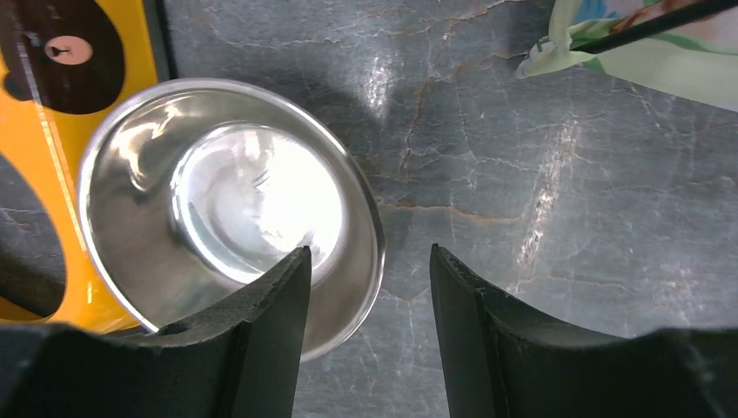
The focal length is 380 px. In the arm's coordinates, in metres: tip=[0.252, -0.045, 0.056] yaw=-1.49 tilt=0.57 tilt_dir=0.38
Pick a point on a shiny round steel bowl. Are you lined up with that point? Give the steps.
Shiny round steel bowl: pixel (224, 183)
Where the gripper would land: (375, 245)
Error right in the picture ~ -0.088 m
Error up in the picture ~ 0.015 m
Picture right, in the arm's axes = (cos(yaw), sin(yaw)) = (cos(-1.49), sin(-1.49)) = (0.081, -0.997)
Picture up, in the arm's axes = (-sin(yaw), cos(yaw)) = (0.997, 0.081)
Move = error right * picture right + error up * picture up = -0.088 * (0.081, -0.997) + 0.015 * (0.997, 0.081) = (0.008, 0.089) m
Goal = tip + move = (0.252, -0.045) + (0.008, 0.089) = (0.260, 0.044) m
Distance to move = sqrt(0.008**2 + 0.089**2) = 0.089 m
Lined up (within 0.02 m)? 0.089 >= 0.02, so no
